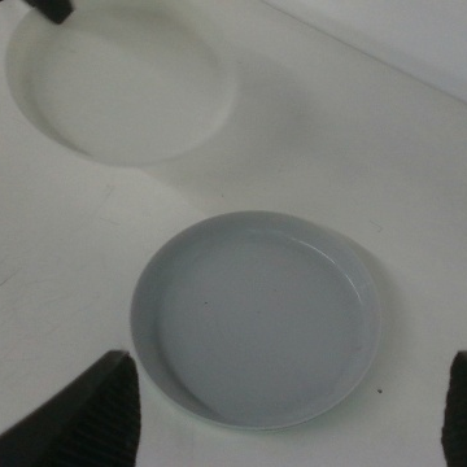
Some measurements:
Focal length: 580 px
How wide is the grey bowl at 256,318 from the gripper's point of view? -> 18.3cm
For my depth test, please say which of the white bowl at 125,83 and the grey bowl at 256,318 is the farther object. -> the white bowl
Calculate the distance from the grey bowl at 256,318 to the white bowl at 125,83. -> 25.7cm
